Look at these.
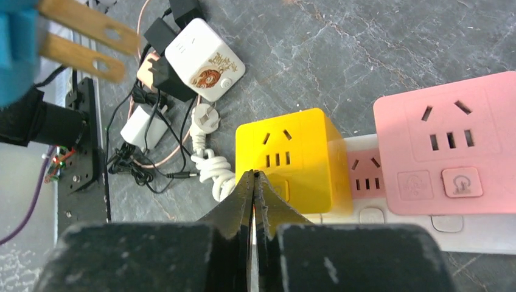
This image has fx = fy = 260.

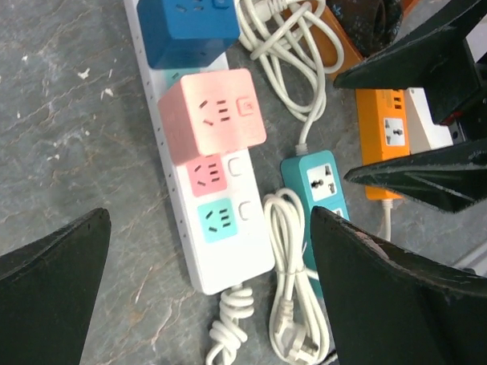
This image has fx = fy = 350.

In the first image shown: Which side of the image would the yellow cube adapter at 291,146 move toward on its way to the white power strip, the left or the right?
right

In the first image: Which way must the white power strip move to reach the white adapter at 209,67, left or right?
left

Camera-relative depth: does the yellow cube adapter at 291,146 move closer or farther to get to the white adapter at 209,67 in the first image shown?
farther

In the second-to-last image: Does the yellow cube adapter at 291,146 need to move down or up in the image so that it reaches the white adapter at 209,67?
up

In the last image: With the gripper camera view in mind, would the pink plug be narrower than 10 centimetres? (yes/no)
yes

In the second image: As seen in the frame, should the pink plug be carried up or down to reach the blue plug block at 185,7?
up

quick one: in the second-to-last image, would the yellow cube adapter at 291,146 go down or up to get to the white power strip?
down

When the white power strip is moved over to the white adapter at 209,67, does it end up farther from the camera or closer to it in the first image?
farther

